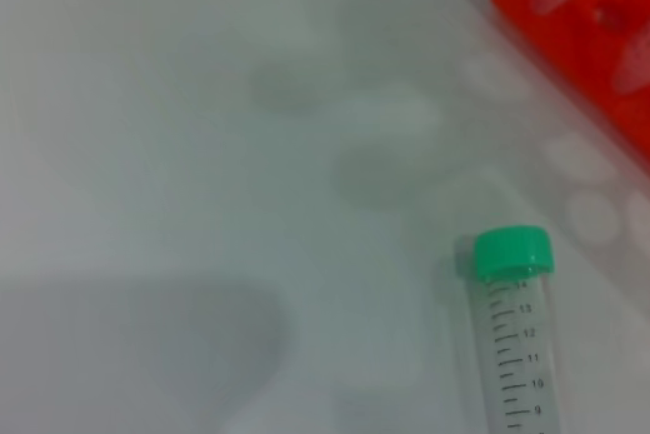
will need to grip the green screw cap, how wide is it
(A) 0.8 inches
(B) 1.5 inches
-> A
